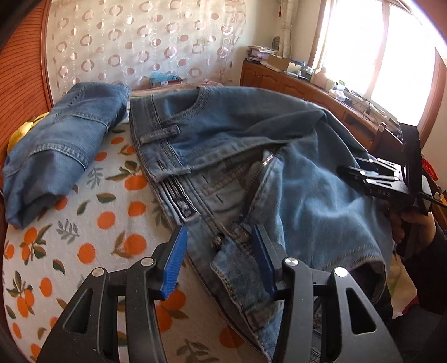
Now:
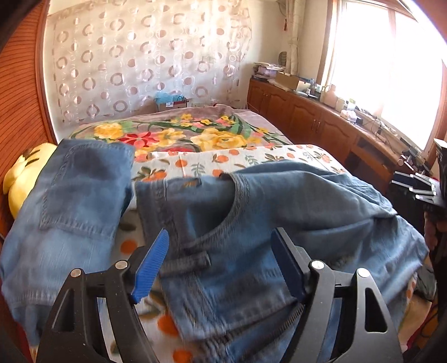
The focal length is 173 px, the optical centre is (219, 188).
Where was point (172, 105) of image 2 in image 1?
[166, 83]
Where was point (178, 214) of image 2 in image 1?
[156, 109]
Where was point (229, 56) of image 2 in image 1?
[223, 39]
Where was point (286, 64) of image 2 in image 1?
[279, 48]
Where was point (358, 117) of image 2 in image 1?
[346, 97]
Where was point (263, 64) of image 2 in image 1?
[256, 47]
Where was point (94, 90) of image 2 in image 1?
[92, 71]
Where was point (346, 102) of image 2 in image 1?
[336, 83]
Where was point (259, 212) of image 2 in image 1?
[216, 109]
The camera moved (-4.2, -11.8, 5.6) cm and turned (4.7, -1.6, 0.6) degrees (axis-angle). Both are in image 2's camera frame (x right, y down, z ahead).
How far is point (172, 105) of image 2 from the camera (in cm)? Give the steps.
In image 1: (166, 83)
Lens distortion: too large to triangulate
Depth ≈ 149.4 cm
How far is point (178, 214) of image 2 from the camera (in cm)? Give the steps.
In image 1: (156, 109)
Lens distortion: too large to triangulate
Depth ≈ 16.8 cm
